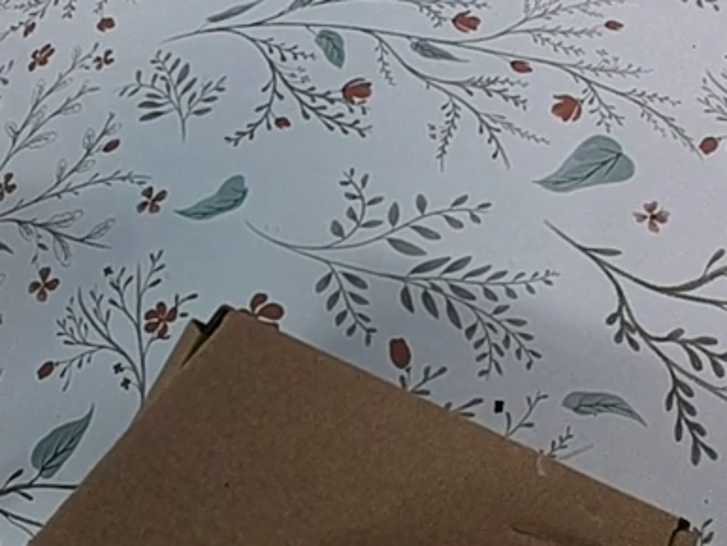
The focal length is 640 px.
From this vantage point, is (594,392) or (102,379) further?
(102,379)

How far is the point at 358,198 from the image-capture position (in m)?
0.217

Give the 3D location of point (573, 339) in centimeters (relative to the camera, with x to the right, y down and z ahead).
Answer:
(6.3, 1.9, 18.5)

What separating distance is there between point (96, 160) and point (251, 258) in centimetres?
9.0

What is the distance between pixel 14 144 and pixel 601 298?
257 millimetres

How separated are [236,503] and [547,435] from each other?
4.06 inches

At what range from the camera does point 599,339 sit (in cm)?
18.3

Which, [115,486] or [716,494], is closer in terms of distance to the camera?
[115,486]

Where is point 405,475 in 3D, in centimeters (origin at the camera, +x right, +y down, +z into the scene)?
(0.8, 3.6, 11.1)

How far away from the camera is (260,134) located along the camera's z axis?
0.776ft

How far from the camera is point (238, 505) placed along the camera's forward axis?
10.4 cm

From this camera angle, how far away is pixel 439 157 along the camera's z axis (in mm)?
218

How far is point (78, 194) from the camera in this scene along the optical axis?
0.799 feet

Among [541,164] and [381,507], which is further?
[541,164]

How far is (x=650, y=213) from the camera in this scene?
0.641 ft

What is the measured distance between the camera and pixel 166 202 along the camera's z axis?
0.232m

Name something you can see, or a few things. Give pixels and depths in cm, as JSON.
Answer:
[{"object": "top panel", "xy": [307, 509], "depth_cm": 10.5}]

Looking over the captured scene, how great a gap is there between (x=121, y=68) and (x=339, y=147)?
4.71 inches
